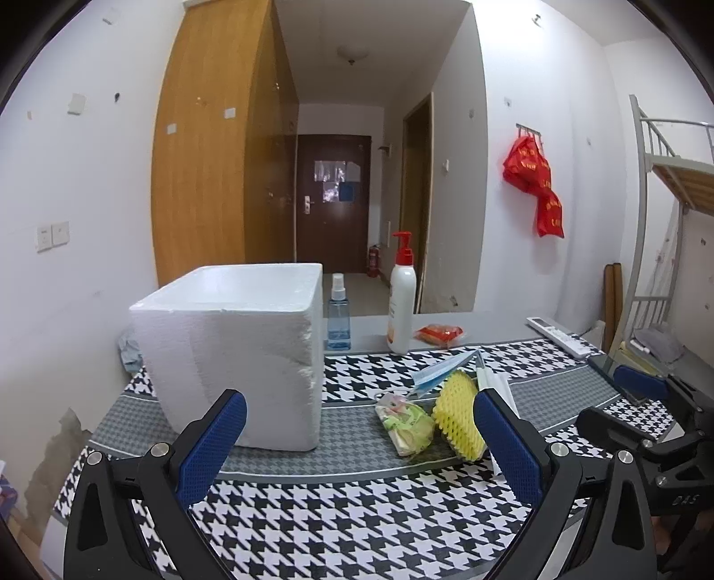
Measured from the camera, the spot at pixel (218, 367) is 21.2 centimetres away.
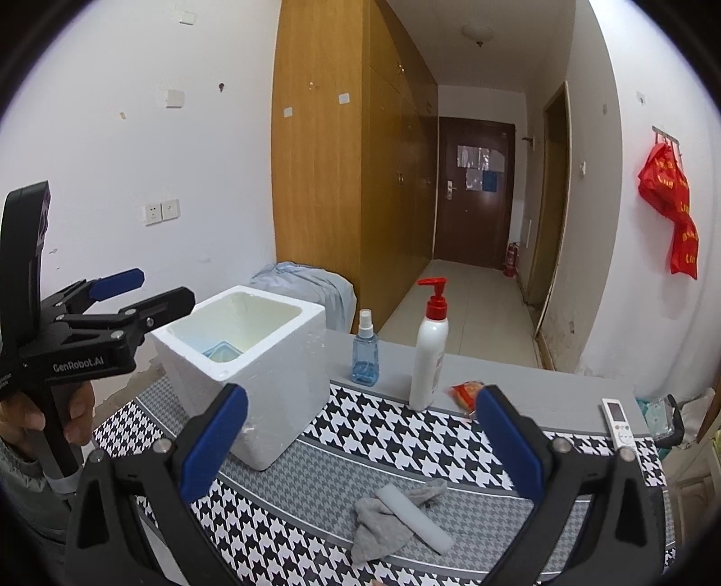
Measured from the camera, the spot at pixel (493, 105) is 258.6 centimetres away.
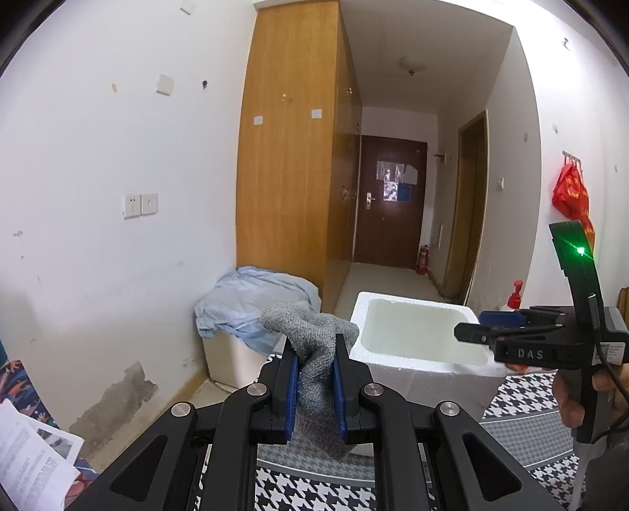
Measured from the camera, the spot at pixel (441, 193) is 311.5 centimetres away.
